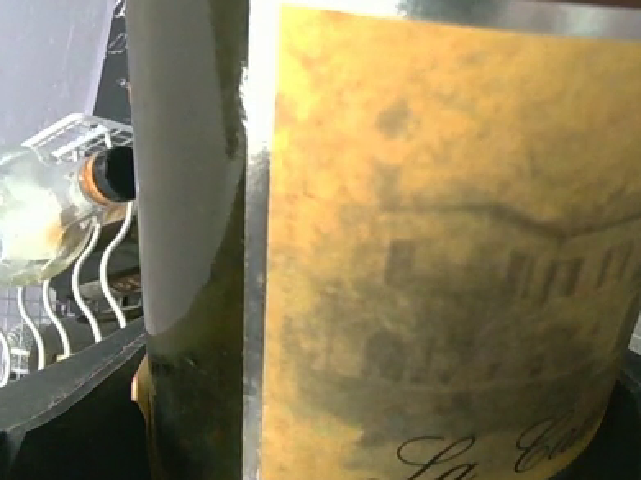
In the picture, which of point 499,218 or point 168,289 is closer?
point 499,218

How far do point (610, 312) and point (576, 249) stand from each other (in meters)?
0.01

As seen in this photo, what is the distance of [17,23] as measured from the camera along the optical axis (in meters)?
0.67

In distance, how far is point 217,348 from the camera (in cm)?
7.4

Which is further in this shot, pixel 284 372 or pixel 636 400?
pixel 636 400

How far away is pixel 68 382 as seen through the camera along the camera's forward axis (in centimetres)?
9.6

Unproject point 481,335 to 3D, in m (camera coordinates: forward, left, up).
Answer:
(0.062, -0.016, -0.009)

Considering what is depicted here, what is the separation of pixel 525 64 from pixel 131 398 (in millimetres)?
85

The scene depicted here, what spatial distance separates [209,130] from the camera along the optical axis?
6.3 cm

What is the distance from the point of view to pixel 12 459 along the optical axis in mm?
73

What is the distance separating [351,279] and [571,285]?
0.072 ft

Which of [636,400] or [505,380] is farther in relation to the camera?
[636,400]

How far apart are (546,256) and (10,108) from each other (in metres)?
0.72

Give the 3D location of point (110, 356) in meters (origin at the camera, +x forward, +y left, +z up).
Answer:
(0.107, 0.034, -0.019)

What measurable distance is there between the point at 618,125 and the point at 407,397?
0.03 m

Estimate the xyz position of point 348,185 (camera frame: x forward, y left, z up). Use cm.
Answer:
(5.7, -0.3, 0.5)

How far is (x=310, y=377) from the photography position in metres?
0.07

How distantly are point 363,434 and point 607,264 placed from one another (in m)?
0.03

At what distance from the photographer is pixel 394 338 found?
6.3 cm

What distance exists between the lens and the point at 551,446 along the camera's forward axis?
0.07m

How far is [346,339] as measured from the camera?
64 millimetres
